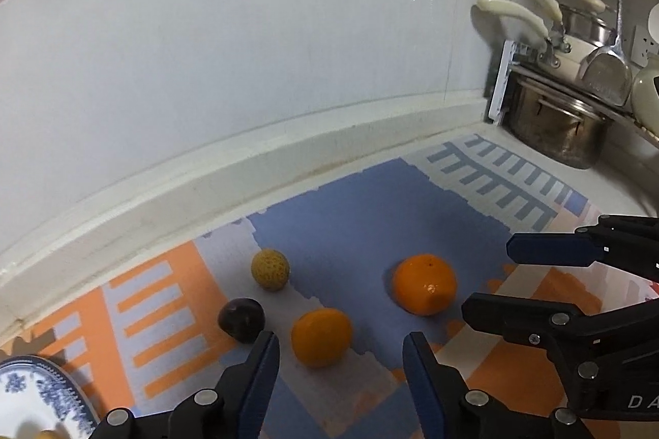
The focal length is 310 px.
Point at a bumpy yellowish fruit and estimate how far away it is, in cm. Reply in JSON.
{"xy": [271, 270], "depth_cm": 19.8}
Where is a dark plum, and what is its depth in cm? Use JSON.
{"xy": [241, 319], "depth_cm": 17.0}
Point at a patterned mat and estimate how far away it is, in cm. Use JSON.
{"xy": [334, 214], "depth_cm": 26.8}
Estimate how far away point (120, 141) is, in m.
0.18
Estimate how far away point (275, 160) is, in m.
0.28
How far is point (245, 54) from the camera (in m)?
0.21
